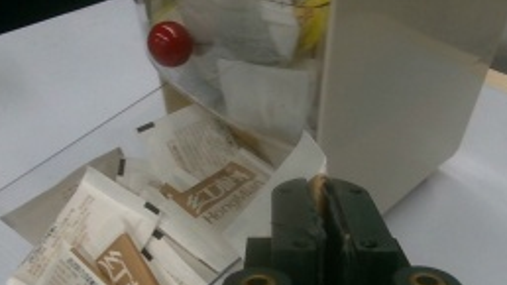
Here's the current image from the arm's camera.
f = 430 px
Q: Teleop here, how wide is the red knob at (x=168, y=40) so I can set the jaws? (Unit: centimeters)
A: 1.6 centimeters
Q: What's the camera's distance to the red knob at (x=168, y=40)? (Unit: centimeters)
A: 16.0 centimeters
